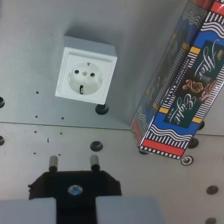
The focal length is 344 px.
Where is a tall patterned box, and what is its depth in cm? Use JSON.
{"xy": [191, 76], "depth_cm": 38.3}
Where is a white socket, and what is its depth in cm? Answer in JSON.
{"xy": [86, 76], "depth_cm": 40.8}
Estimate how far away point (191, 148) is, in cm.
49.2
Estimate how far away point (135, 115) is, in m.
0.462
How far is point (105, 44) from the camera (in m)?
0.418
